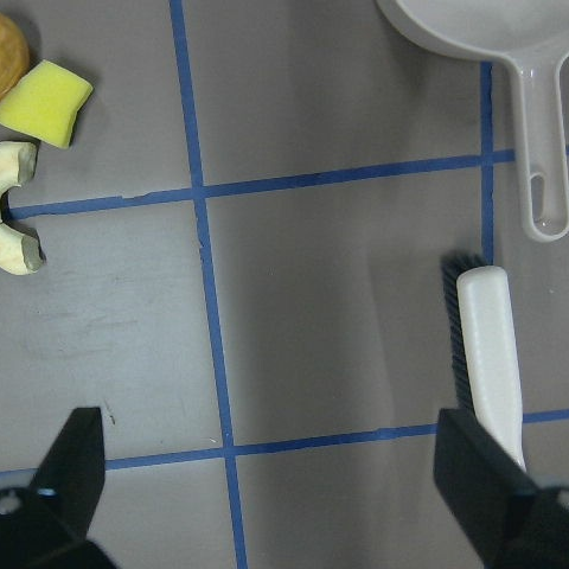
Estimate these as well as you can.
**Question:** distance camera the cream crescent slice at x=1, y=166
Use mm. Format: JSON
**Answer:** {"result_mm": 428}

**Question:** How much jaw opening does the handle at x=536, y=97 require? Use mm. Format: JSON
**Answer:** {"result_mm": 31}

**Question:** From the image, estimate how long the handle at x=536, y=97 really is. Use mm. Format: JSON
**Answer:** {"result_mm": 122}

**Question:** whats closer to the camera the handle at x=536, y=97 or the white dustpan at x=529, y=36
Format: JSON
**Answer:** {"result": "handle"}

